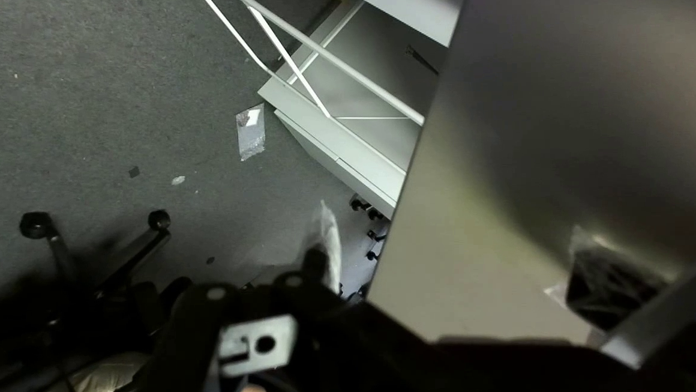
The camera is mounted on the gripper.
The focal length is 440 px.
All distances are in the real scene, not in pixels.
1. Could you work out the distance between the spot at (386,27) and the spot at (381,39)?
About 3.4 cm apart.
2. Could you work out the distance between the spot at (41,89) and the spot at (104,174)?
About 24.2 cm apart.
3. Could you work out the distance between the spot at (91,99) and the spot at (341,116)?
About 57.4 cm apart.
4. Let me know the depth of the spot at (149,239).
122.6 cm, roughly.
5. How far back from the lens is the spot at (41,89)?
It's roughly 80.4 cm from the lens.
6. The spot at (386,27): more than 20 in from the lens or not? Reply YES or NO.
YES.
